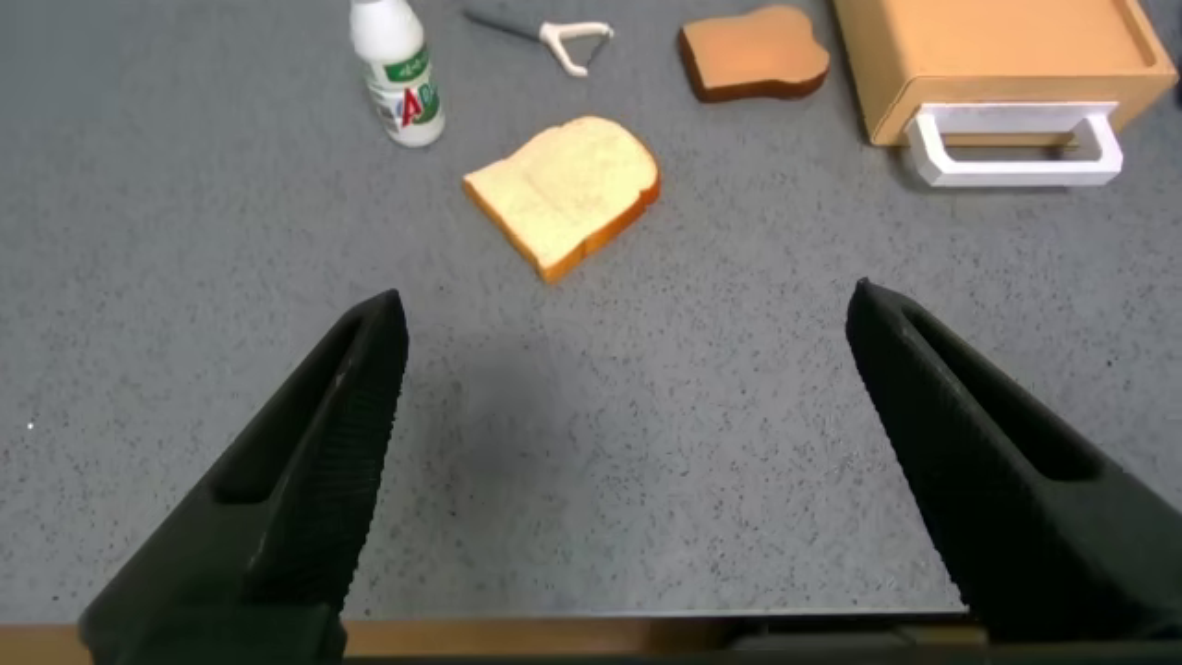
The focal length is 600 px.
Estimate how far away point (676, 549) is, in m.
0.371
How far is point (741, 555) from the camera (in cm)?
37.0
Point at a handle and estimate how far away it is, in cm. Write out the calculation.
Position in the image: (1073, 117)
Opposite edges: (911, 144), (1118, 144)
Apparent span = 1118 - 911 = 207 px
Physical span ≈ 15.1 cm
Depth = focal length * physical span / apparent span = 600 * 15.1 / 207 = 43.8 cm
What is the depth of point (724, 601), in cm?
35.9
